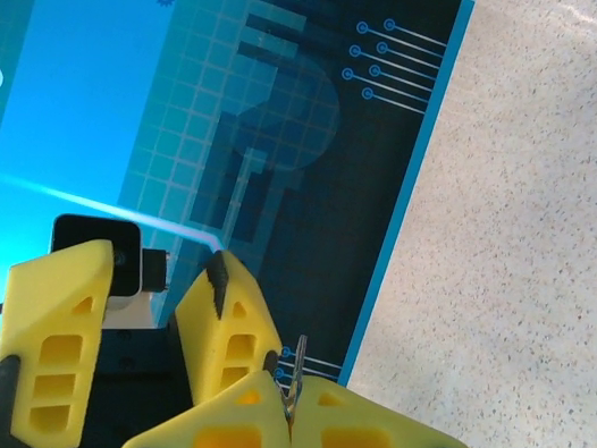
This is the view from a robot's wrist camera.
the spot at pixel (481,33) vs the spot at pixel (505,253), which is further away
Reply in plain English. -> Ranking the spot at pixel (481,33) and the spot at pixel (505,253) by depth, the farther comes out as the spot at pixel (481,33).
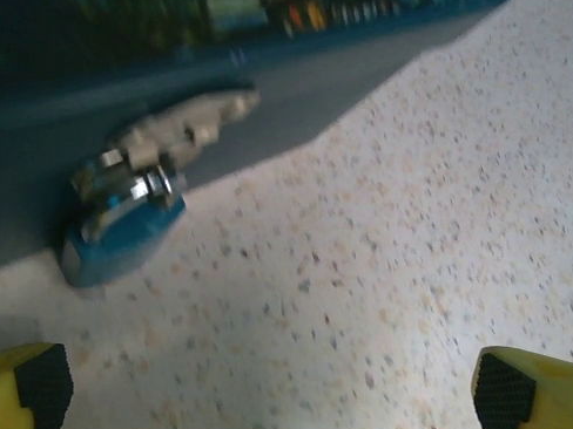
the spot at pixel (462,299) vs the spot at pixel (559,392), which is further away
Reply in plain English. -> Ranking the spot at pixel (462,299) and the spot at pixel (559,392) by depth, the farther comes out as the spot at pixel (462,299).
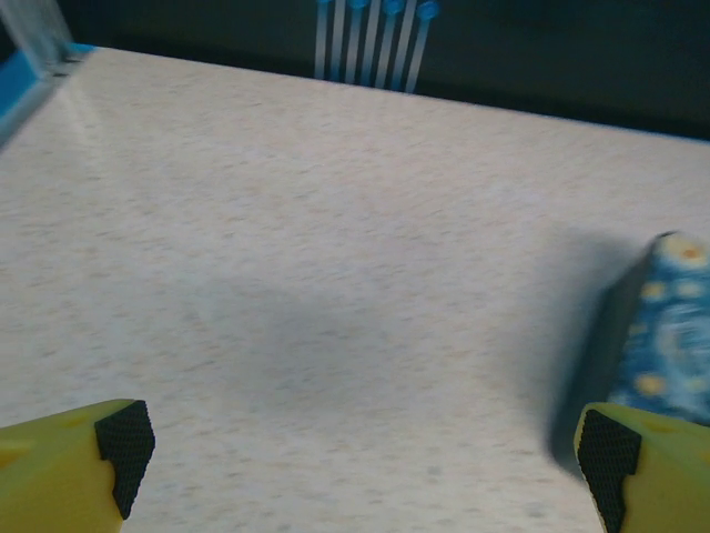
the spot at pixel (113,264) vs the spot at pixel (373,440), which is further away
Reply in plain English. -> Ranking the spot at pixel (113,264) and the spot at pixel (373,440) by depth, the farther comes out as the spot at pixel (113,264).
